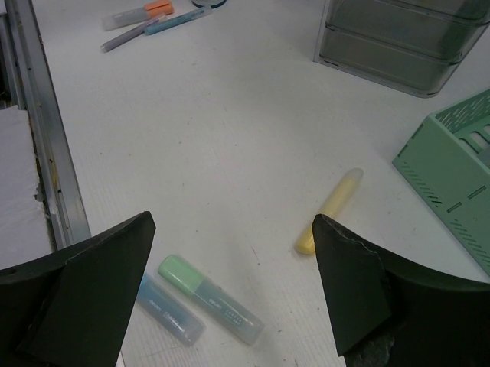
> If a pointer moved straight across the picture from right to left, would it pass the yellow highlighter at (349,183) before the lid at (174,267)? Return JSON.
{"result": "yes"}
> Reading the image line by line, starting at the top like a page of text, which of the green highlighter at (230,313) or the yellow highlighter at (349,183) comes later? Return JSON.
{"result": "the green highlighter"}
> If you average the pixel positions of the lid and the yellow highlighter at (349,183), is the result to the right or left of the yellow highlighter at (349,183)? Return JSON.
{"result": "left"}
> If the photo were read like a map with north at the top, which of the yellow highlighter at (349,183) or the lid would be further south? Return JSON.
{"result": "the lid"}
